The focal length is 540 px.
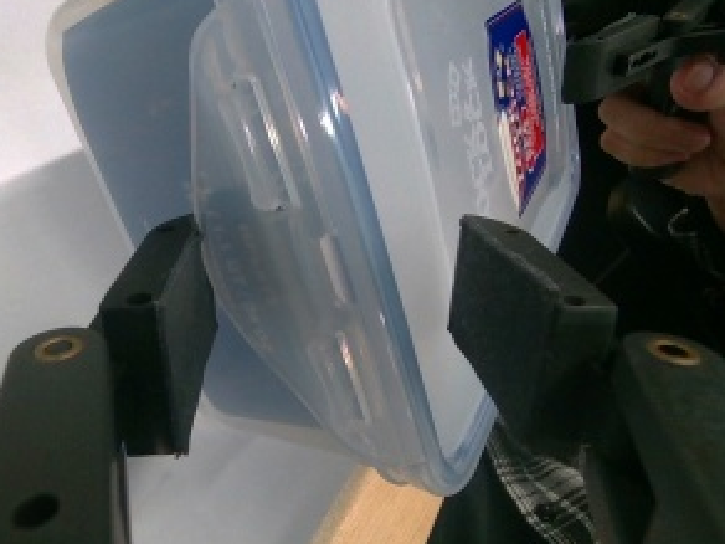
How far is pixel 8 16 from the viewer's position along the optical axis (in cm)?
14.8

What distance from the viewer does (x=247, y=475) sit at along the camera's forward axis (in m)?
0.148

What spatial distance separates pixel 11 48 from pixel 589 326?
0.543ft

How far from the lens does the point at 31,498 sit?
0.047 metres

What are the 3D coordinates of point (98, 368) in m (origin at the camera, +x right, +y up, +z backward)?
(-0.034, -0.013, -0.066)

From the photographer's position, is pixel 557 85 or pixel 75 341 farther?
pixel 557 85

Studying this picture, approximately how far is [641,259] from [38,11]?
1.463ft

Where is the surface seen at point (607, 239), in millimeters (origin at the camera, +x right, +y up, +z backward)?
(206, 27, -486)

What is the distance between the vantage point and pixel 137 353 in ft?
0.241

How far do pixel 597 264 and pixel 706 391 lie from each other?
0.461 metres

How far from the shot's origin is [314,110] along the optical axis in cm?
8.5

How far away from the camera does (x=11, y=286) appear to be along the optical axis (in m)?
0.121

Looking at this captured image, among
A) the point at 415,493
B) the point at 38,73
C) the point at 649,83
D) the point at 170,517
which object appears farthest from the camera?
the point at 649,83

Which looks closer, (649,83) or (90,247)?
(90,247)

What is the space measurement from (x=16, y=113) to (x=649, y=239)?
0.433m

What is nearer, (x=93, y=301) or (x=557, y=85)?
(x=93, y=301)

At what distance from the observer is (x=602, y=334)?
74 mm

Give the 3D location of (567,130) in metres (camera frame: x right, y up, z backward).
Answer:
(0.089, 0.063, -0.250)

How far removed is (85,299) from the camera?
13.4 centimetres

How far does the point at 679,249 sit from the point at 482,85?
312 millimetres

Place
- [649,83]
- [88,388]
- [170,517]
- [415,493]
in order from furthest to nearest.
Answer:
[649,83] → [415,493] → [170,517] → [88,388]

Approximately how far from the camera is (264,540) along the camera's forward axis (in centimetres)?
14.4
